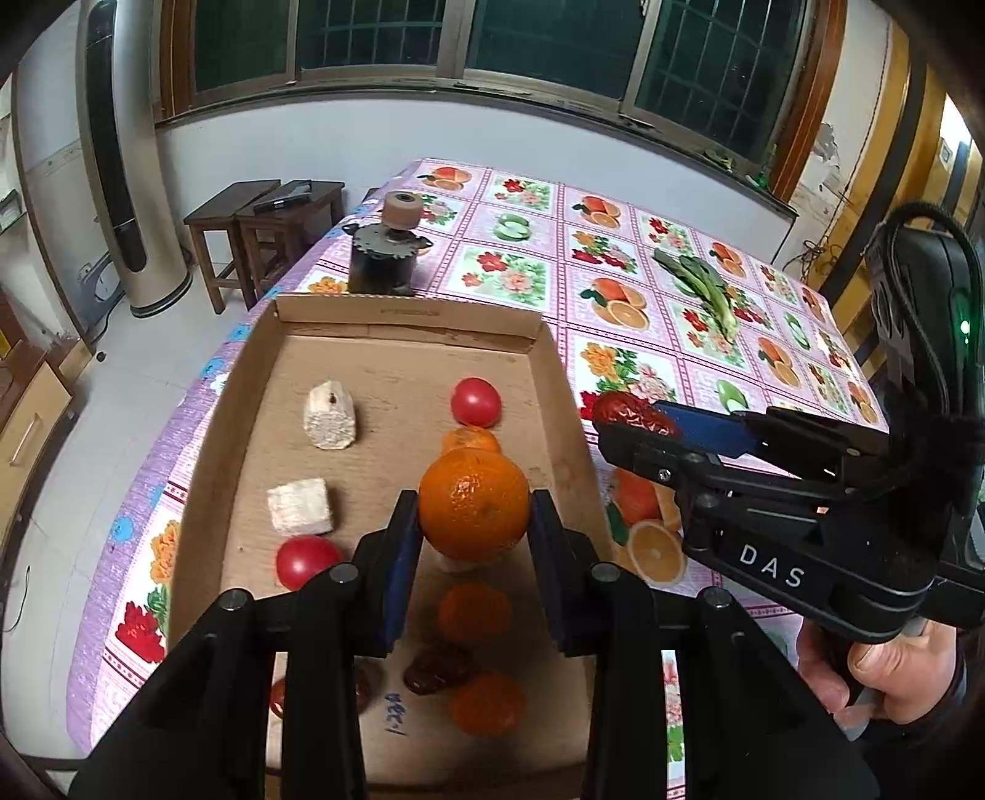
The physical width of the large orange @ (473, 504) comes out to 3.3 cm.
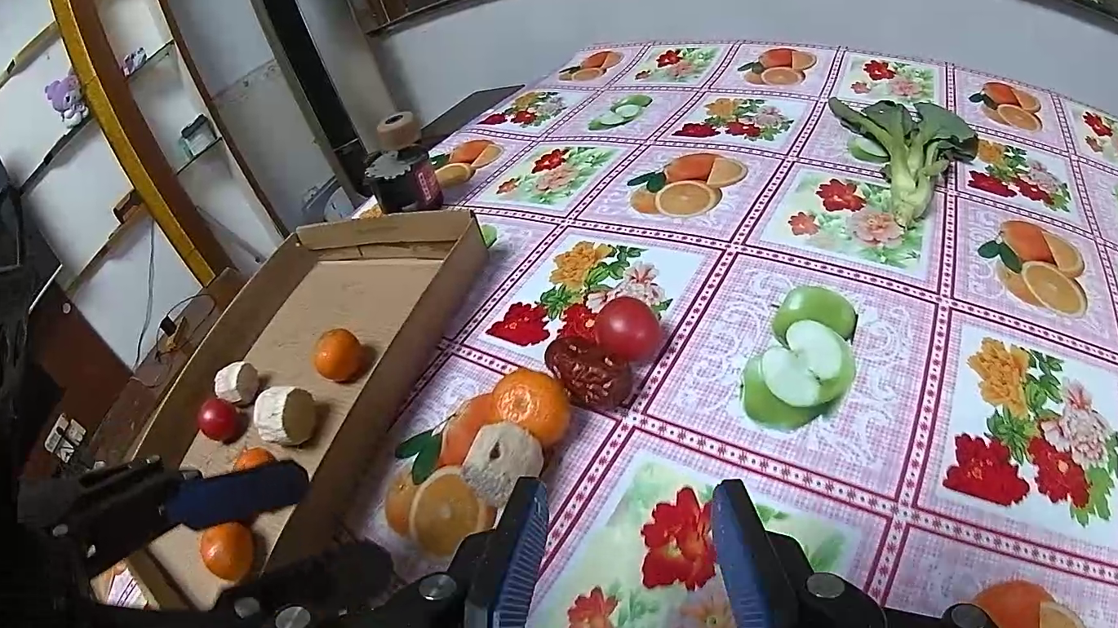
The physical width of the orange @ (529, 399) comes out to 2.5 cm.
